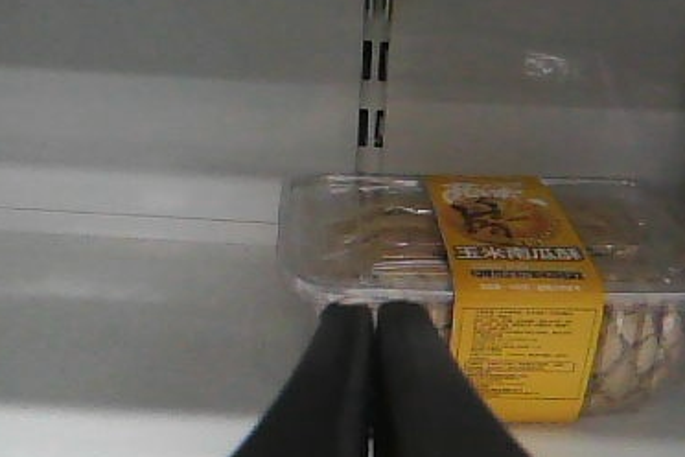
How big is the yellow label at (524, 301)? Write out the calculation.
Actual span: about 14.3 cm
Edge pixels: (506, 178), (543, 420)
Span in pixels = sqrt((543 - 506)^2 + (420 - 178)^2) = 245 px
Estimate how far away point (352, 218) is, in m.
0.51
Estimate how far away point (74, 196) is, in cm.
65.9
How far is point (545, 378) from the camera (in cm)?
45.5
